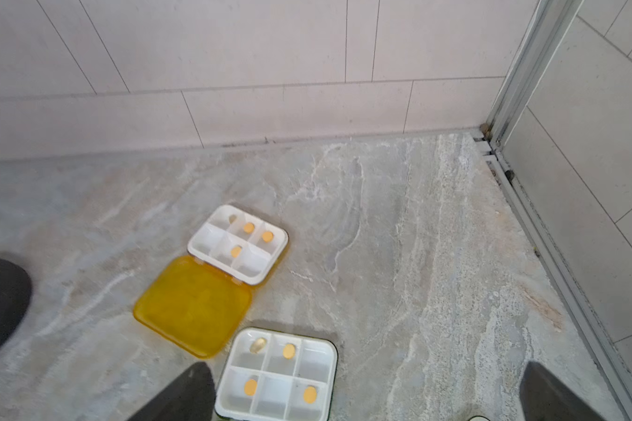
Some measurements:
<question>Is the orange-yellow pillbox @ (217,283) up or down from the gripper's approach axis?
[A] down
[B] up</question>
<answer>[A]</answer>
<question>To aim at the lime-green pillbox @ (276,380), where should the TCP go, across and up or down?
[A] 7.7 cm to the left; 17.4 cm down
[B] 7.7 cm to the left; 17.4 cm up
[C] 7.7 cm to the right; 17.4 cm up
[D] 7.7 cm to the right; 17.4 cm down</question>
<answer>[A]</answer>
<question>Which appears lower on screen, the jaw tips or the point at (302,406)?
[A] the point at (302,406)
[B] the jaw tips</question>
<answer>[A]</answer>
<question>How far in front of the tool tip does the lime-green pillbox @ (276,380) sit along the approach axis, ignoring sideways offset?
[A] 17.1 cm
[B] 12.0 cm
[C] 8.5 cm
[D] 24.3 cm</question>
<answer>[B]</answer>
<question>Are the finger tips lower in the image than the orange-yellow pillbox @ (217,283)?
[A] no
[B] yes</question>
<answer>[B]</answer>
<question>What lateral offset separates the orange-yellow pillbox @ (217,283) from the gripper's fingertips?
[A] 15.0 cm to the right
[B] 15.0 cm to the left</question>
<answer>[B]</answer>
